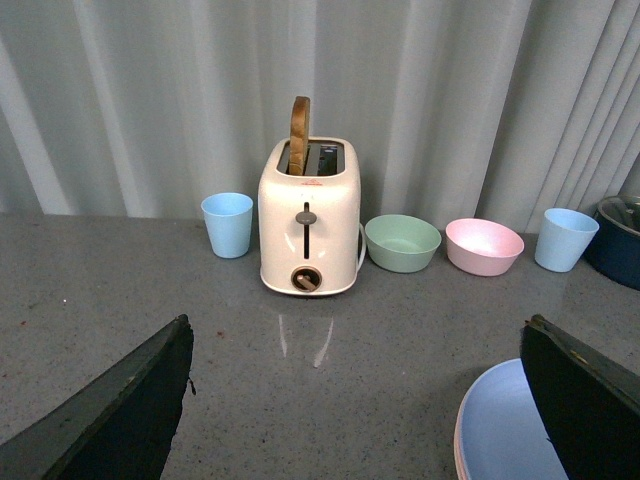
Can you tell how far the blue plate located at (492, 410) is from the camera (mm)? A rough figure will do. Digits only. 383
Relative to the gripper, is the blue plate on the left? Nope.
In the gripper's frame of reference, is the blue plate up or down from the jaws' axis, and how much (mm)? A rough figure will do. 260 down
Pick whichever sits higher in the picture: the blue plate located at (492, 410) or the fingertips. The fingertips.
